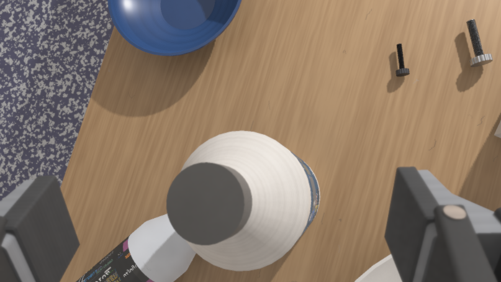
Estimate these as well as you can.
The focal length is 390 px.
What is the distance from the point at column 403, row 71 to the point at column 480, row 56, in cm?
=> Approximately 5.2 cm.
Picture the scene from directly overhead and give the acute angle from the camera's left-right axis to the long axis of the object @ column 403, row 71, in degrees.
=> Approximately 86 deg.
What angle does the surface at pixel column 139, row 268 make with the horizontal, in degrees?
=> Approximately 10 deg.
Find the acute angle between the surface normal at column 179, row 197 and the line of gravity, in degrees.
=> Approximately 0 deg.
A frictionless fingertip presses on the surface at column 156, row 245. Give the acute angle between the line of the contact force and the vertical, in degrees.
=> Approximately 21 deg.
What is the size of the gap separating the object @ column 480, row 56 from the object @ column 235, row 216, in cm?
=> Approximately 13.7 cm.
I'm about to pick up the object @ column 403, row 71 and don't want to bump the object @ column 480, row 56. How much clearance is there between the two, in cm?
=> Approximately 4.2 cm.
